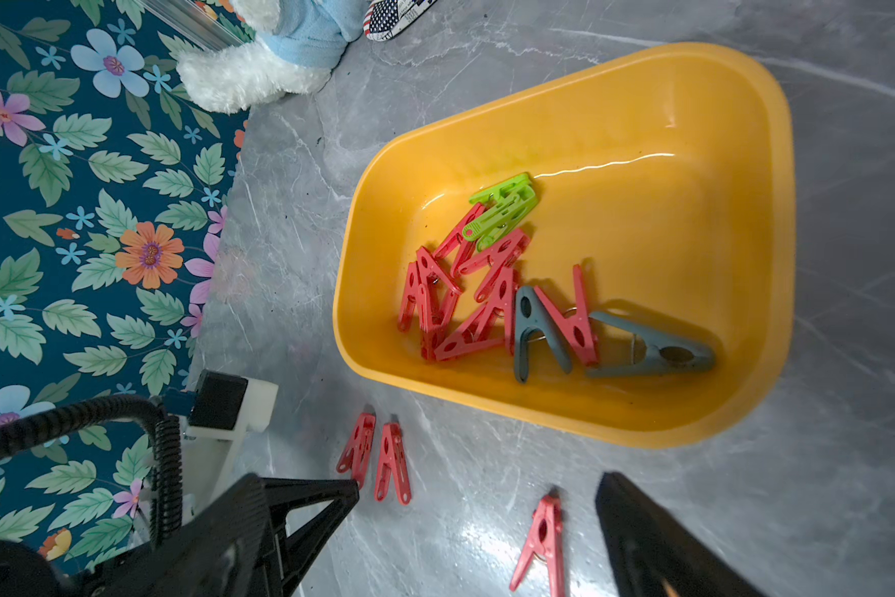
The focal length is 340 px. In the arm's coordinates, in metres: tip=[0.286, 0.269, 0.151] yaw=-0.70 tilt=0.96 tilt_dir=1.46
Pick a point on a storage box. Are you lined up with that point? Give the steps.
Storage box: pixel (775, 211)
Spot straight below the gripper: (571, 448)
Error right in the picture ≈ 0.096 m
Error up in the picture ≈ 0.085 m
Picture right, in the arm's axes = (cos(yaw), sin(yaw)) = (cos(-0.70), sin(-0.70)) = (0.765, -0.644)
Picture up, in the arm's axes = (-sin(yaw), cos(yaw)) = (0.644, 0.765)
Move = error right × picture right + error up × picture up = 0.096 × (0.765, -0.644) + 0.085 × (0.644, 0.765) = (0.128, 0.003) m
Target = tip + move = (0.286, 0.269) + (0.128, 0.003) = (0.414, 0.272) m
Distance to move = √(0.128² + 0.003²) = 0.128 m
Lined up (within 0.02 m)? 0.128 ≥ 0.02, so no
